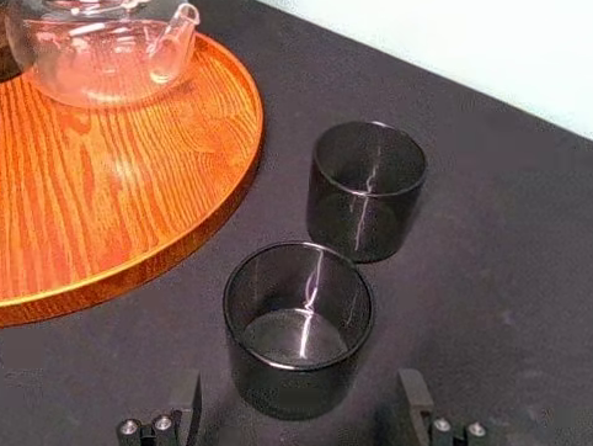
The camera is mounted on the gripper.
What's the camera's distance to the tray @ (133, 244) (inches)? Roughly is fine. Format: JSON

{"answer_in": 12}

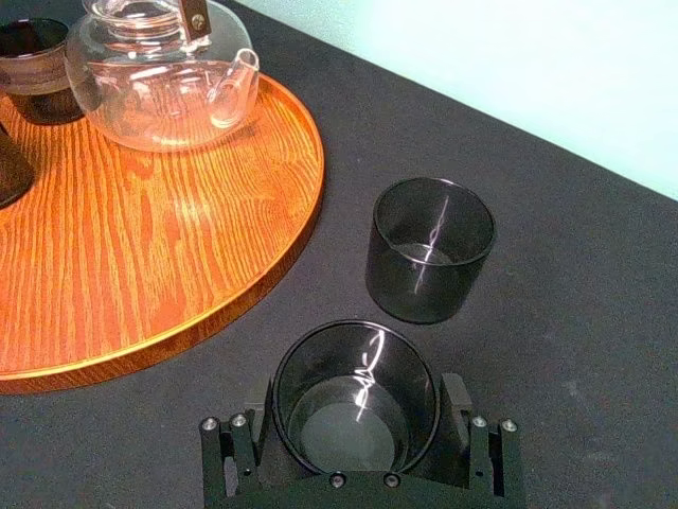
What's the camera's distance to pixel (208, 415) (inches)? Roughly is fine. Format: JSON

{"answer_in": 8}

